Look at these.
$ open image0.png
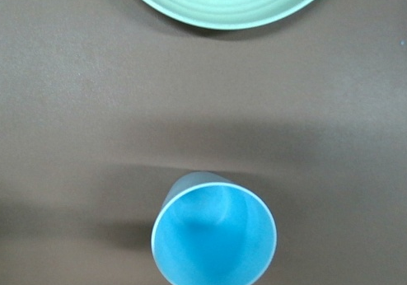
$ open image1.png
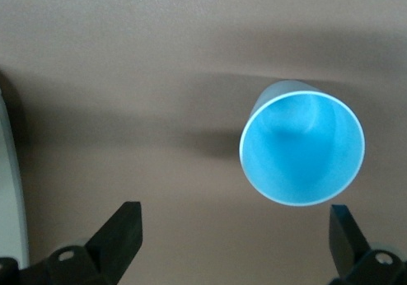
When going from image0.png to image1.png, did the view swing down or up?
down
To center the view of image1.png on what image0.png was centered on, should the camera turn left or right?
right
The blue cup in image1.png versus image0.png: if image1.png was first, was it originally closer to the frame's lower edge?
no
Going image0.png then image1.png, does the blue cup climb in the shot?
yes
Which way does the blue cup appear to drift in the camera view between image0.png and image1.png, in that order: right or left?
right
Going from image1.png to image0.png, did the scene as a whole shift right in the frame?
no
